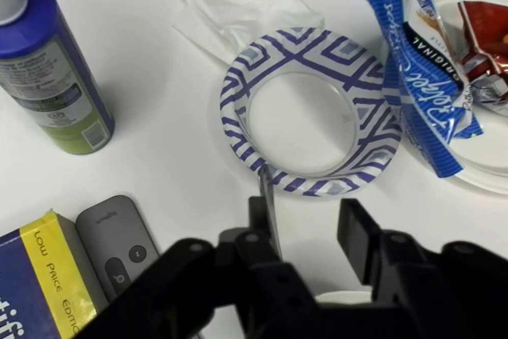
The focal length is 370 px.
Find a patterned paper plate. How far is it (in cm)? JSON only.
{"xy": [314, 52], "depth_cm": 33.3}
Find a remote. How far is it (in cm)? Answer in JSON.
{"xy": [113, 233], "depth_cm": 28.1}
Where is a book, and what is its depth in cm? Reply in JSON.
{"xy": [1, 305], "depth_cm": 22.7}
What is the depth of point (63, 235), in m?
0.24
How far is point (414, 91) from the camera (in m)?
0.26
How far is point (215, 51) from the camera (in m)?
0.33
